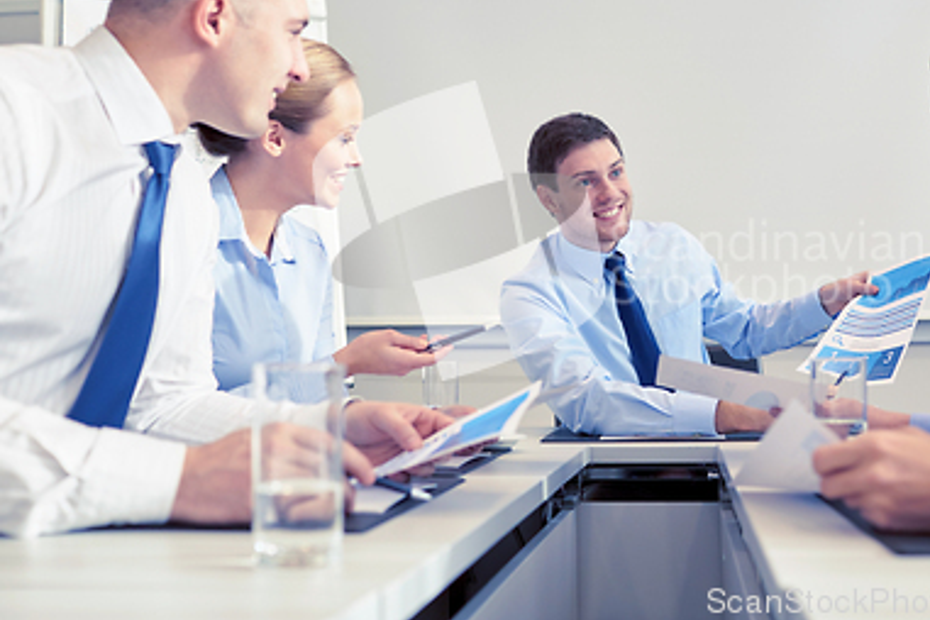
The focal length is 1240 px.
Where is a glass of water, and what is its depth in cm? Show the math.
Position in the image: (299, 465)
Endpoints: (296, 565), (299, 364)
Span in the image = sqrt((299 - 296)**2 + (565 - 364)**2) = 201 px
Actual span ~ 16.0 cm
Distance from the camera = focal length * actual span / span in the image = 1240 * 16.0 / 201 = 98.7 cm
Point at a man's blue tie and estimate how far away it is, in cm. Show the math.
Position in the image: (130, 308)
Endpoints: (101, 425), (169, 147)
Span in the image = sqrt((169 - 101)**2 + (425 - 147)**2) = 286 px
Actual span ~ 30.1 cm
Distance from the camera = focal length * actual span / span in the image = 1240 * 30.1 / 286 = 130.5 cm
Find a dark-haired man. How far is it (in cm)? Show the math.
Position in the image: (633, 301)
Endpoints: (530, 140), (760, 428)
Span in the image = sqrt((760 - 530)**2 + (428 - 140)**2) = 369 px
Actual span ~ 75.4 cm
Distance from the camera = focal length * actual span / span in the image = 1240 * 75.4 / 369 = 253.4 cm
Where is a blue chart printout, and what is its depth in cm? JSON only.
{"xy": [879, 323], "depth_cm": 177.3}
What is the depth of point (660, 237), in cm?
286.4
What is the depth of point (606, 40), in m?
3.195
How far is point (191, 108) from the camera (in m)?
1.558
